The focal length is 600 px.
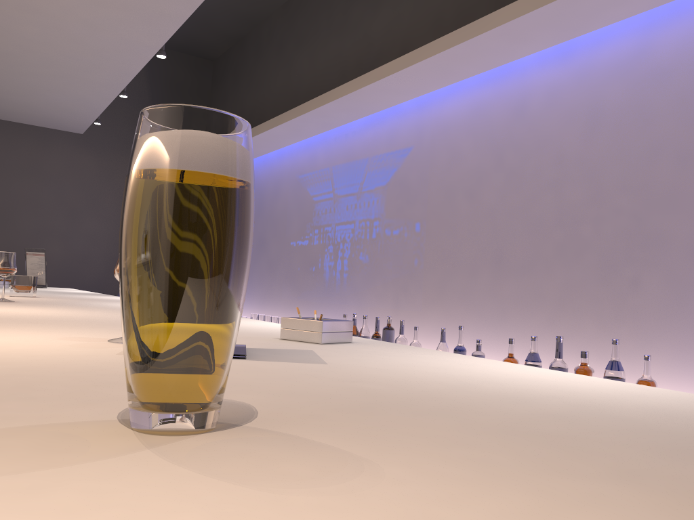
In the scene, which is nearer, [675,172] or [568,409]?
[568,409]

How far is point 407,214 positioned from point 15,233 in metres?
4.54

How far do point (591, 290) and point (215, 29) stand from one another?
17.4ft

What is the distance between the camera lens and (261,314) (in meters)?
5.16

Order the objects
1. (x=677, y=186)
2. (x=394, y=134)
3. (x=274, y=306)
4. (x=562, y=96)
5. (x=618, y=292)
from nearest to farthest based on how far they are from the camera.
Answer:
(x=677, y=186), (x=618, y=292), (x=562, y=96), (x=394, y=134), (x=274, y=306)

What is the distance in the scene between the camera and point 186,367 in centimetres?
45

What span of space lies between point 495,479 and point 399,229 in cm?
365

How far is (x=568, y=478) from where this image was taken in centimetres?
40

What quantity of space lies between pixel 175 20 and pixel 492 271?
217cm

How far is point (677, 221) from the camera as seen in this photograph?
2.46 metres

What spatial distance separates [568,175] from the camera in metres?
2.92

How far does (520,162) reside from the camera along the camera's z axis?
3181 millimetres

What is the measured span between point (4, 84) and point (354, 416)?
485 centimetres

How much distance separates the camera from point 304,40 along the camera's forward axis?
5.44m

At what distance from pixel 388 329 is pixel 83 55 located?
8.37 ft

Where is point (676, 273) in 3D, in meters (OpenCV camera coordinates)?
(1.34, 0.05, 2.45)

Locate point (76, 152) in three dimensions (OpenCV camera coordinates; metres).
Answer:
(-2.99, -1.19, 6.64)

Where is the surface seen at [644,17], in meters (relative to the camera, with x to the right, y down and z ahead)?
(1.31, -1.07, 2.65)

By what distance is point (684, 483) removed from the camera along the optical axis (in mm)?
407

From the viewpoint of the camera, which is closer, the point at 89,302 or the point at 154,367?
the point at 154,367

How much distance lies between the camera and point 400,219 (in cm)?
401

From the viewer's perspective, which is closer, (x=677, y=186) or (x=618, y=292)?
(x=677, y=186)

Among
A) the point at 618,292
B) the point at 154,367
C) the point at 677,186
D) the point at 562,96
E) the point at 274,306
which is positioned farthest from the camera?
the point at 274,306
